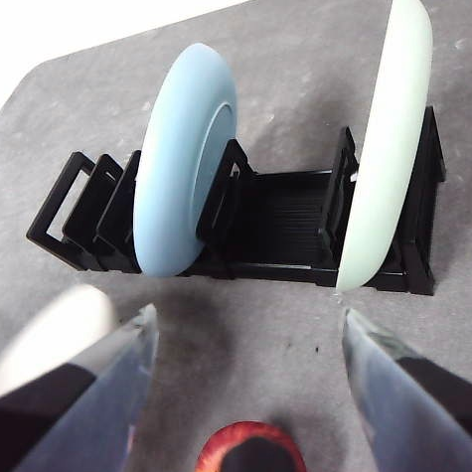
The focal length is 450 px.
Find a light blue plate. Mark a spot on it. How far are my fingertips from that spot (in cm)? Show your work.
Where the fingertips would meet: pixel (249, 321), depth ≈ 13.4 cm
Light blue plate: pixel (193, 119), depth ≈ 30.7 cm
Forward = object depth - fingertip depth = 30.7 - 13.4 = 17.3 cm
Right of the fingertips ≈ -3.9 cm
Down from the fingertips ≈ -10.5 cm
Total distance = √(forward² + right² + down²) = √(17.3² + (-3.9)² + (-10.5)²) = 20.6 cm
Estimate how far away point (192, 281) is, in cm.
45.2
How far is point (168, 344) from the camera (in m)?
0.423
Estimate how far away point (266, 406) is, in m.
0.350
